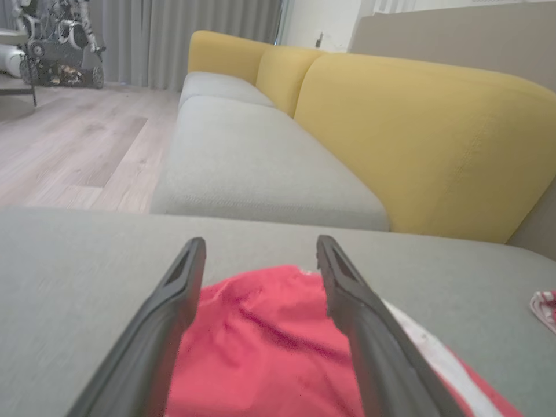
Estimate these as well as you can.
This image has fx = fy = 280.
How far is point (43, 182) from me, looking through this camera? Tell me briefly.
The camera is 1.06 m from point (43, 182).
Straight-line distance, the red cloth located at (259, 348) to point (142, 126)? Tell me briefly.
Around 2.10 m.
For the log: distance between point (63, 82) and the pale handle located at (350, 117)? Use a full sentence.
I'd need a view that shows the pale handle, and this one doesn't.
